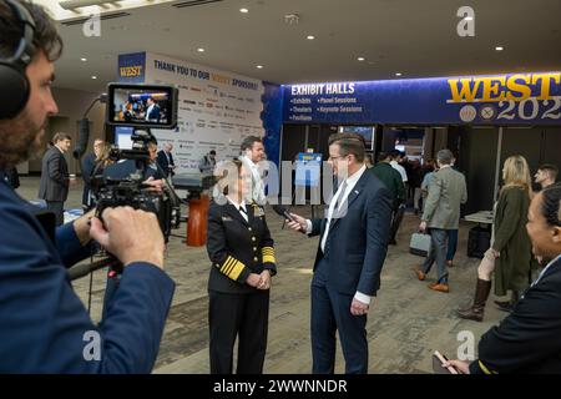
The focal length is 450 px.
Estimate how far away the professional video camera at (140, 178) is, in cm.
104.6
